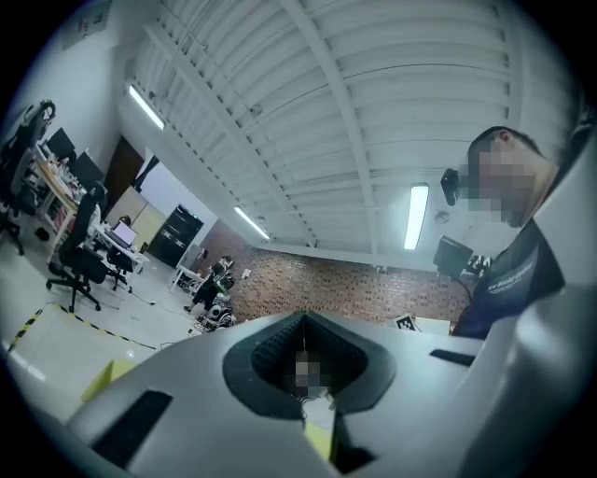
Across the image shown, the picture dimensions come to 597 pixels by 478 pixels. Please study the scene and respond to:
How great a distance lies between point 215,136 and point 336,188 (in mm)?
2319

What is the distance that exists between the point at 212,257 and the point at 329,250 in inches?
215.29

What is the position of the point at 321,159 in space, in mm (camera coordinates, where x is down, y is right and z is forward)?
(-1107, 275, 1762)

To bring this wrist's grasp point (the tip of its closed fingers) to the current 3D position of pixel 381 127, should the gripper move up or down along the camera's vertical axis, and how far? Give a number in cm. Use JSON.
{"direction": "up", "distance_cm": 125.6}

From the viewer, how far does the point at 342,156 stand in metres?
1.611

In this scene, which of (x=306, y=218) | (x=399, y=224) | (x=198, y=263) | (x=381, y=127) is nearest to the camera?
(x=381, y=127)

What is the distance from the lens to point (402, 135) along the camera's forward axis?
1.109 metres

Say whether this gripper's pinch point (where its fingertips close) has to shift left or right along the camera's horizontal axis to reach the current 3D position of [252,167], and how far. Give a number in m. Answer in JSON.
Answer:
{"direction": "left", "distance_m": 0.795}

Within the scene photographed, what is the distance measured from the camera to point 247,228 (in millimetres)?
4280

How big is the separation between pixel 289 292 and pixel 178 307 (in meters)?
2.618

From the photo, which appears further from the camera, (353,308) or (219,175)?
(219,175)

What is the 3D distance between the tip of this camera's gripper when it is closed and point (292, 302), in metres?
3.212

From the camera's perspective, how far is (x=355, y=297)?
2483 millimetres

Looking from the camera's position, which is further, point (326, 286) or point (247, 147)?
point (326, 286)

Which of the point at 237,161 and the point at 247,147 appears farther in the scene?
the point at 237,161

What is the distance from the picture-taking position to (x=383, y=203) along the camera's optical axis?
1.944 m

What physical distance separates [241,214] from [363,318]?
3.251 meters

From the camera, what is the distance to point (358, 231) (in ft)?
8.955

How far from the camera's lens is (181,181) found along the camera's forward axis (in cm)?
277.8

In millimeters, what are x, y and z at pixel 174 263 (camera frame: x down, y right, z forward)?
(1332, -7105, 6319)

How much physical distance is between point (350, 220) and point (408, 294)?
172.4cm

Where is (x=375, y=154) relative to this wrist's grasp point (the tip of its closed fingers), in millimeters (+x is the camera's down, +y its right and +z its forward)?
(-1081, 881, 1316)

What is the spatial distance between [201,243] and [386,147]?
31.326 ft

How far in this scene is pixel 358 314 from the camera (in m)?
2.279

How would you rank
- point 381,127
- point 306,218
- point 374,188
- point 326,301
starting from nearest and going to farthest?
point 381,127, point 374,188, point 326,301, point 306,218

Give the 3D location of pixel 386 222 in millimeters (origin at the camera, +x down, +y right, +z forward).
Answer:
(-302, 1478, 2218)

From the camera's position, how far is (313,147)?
165.9cm
